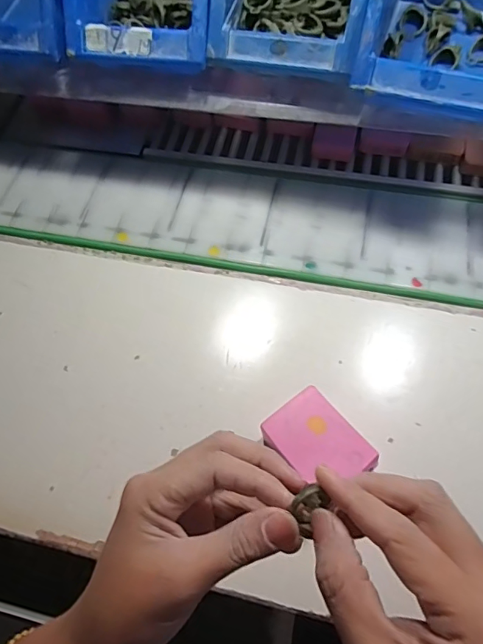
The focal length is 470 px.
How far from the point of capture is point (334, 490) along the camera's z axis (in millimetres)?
220

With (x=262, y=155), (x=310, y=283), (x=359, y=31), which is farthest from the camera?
(x=262, y=155)

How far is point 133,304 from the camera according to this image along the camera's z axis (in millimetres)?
441

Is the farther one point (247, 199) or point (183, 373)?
point (247, 199)

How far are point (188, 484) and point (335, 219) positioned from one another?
320 millimetres

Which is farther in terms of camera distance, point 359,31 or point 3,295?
point 3,295

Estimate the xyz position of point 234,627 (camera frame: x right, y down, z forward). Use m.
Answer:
(-0.006, 0.257, 0.405)

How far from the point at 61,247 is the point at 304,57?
0.295 meters

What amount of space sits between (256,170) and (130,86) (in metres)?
0.154

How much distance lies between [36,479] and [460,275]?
40.4cm

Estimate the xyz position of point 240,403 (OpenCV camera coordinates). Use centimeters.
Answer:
(-0.1, 6.9, 40.2)

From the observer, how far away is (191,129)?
1.774ft

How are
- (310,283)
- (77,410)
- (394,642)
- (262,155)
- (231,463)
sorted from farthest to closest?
(262,155) → (310,283) → (77,410) → (231,463) → (394,642)

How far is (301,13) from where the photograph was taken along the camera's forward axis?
406 mm

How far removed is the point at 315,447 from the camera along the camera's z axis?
1.120 feet

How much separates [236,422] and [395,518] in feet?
0.660

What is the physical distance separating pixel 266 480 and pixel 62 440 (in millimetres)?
229

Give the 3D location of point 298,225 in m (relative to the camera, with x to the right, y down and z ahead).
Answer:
(0.056, -0.096, 0.466)

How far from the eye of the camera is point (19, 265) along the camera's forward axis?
46.9 cm

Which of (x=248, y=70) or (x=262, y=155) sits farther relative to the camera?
(x=262, y=155)

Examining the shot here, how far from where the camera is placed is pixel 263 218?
47.0 centimetres

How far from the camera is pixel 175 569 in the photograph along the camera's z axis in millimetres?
217

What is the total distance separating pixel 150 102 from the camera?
41.8 cm
